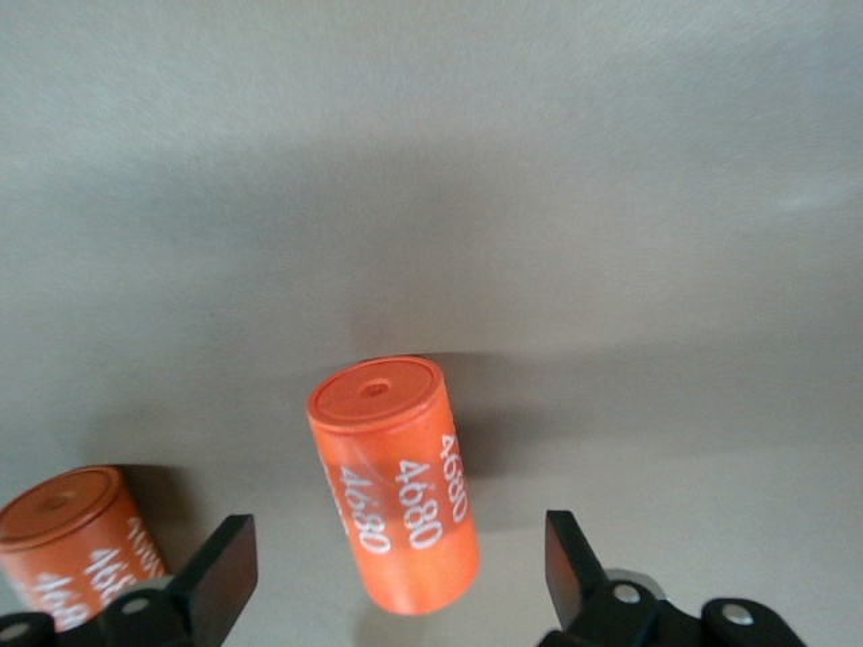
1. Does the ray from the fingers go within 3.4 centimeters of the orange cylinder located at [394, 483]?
Yes.
